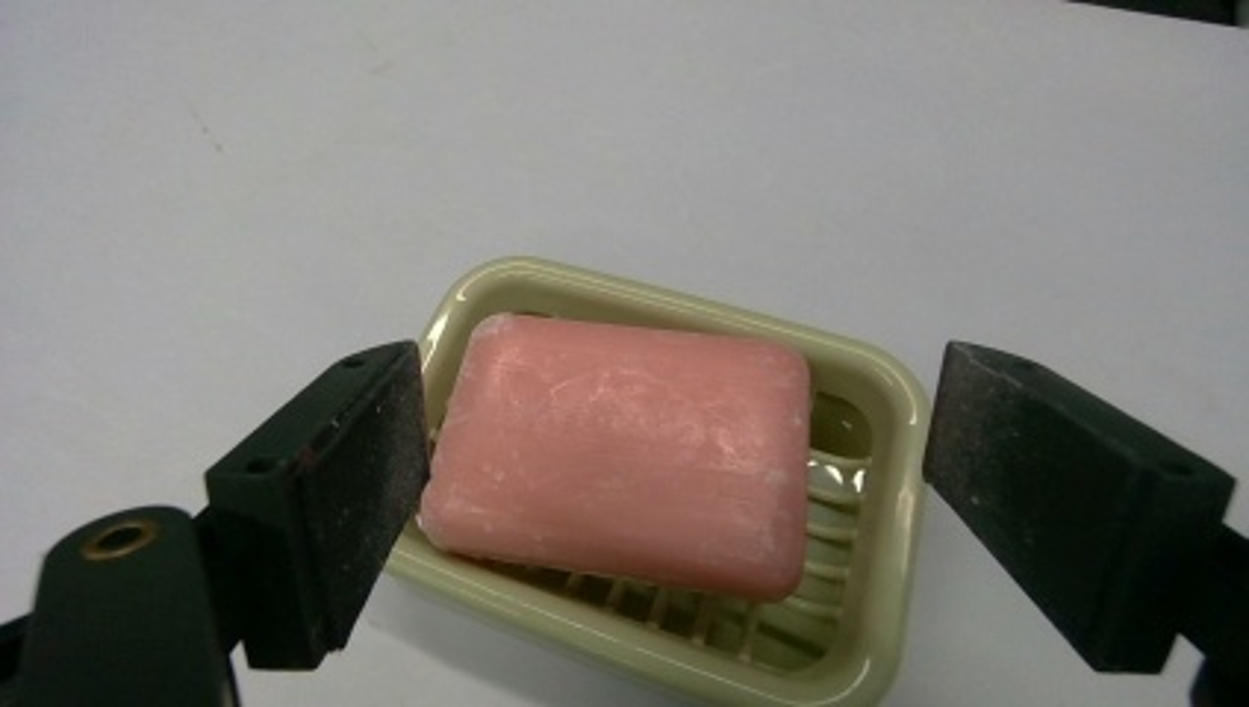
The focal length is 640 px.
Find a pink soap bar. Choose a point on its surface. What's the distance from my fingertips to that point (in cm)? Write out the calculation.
Where the fingertips would meet: at (674, 390), depth ≈ 11.2 cm
Pink soap bar: at (623, 449), depth ≈ 12.8 cm
Ahead = object depth − fingertip depth = 12.8 − 11.2 = 1.6 cm
Right of the fingertips ≈ -0.9 cm
Down from the fingertips ≈ 1.3 cm
Distance = √(ahead² + right² + down²) = √(1.6² + (-0.9)² + 1.3²) = 2.2 cm
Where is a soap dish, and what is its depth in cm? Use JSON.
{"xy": [805, 649], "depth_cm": 12.9}
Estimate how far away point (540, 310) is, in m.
0.17
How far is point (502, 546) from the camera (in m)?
0.13
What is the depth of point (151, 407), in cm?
19.3
